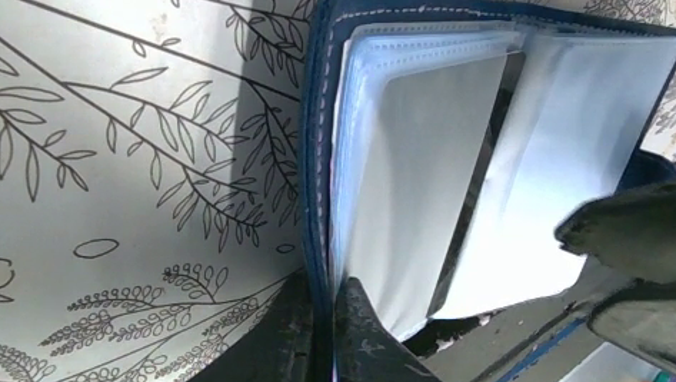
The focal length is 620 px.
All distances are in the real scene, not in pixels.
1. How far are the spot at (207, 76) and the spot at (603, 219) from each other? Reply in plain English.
Best guess: 96 millimeters.
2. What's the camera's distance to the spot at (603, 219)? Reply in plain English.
Maybe 143 millimeters.
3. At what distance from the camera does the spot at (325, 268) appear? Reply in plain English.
Its depth is about 120 millimeters.
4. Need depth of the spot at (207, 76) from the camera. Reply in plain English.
105 millimeters or so.
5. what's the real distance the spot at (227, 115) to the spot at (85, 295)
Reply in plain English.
I get 41 millimeters.
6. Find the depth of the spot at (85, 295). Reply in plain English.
Its depth is about 109 millimeters.
